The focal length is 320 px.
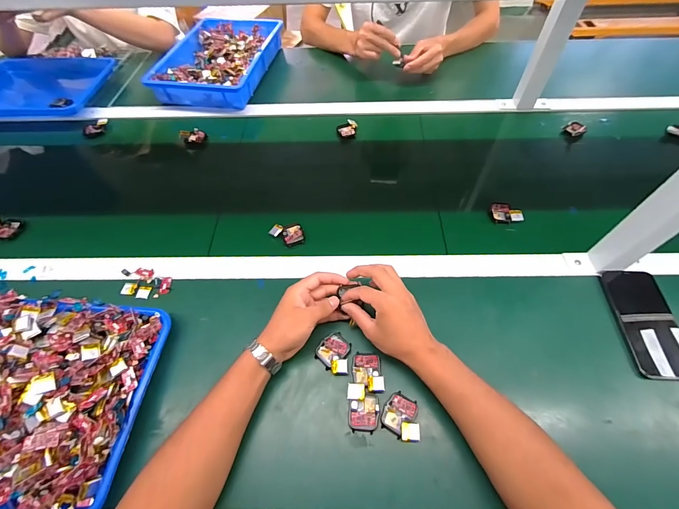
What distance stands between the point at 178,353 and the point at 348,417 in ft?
0.828

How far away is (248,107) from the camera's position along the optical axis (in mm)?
772

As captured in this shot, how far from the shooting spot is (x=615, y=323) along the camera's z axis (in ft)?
1.480

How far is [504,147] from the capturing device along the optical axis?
774mm

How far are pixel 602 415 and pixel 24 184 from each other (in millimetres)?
1548

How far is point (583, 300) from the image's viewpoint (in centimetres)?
47.2

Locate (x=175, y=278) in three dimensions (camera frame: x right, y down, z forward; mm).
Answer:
(-266, 39, 530)

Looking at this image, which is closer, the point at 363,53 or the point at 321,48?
the point at 363,53

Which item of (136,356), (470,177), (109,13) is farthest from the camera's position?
(470,177)

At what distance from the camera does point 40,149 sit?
1.075m

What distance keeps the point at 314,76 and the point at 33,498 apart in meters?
0.920

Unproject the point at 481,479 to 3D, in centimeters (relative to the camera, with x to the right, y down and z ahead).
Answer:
(16.1, 25.5, 36.5)

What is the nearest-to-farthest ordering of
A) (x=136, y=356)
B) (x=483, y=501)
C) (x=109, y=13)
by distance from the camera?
(x=483, y=501) < (x=136, y=356) < (x=109, y=13)

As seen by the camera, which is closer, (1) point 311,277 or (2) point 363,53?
(1) point 311,277

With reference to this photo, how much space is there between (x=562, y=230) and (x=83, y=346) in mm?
753

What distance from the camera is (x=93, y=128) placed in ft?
2.380

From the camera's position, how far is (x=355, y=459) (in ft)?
1.291

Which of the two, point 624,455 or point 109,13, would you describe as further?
point 109,13

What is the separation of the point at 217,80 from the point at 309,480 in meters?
0.863

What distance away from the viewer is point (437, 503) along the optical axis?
0.368 meters

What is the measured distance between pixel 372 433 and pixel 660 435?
350 millimetres

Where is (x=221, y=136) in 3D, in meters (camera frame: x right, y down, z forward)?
(-0.261, -0.262, 0.718)

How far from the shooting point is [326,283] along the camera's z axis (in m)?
0.450
